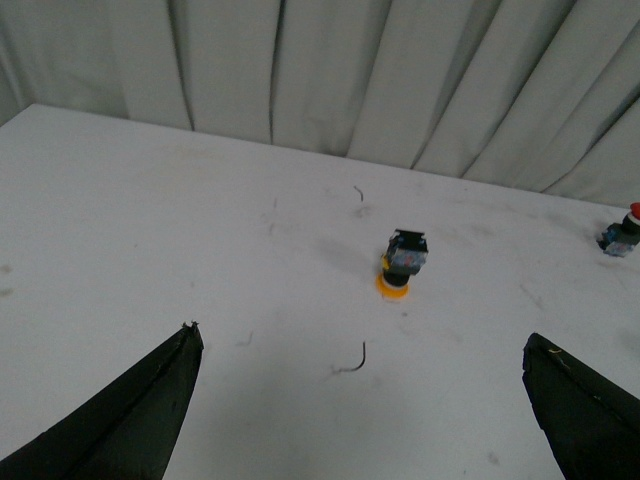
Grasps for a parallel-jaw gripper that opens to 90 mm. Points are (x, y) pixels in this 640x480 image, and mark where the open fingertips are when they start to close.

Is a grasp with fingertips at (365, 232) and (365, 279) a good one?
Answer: No

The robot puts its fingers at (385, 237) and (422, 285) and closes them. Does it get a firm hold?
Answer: Yes

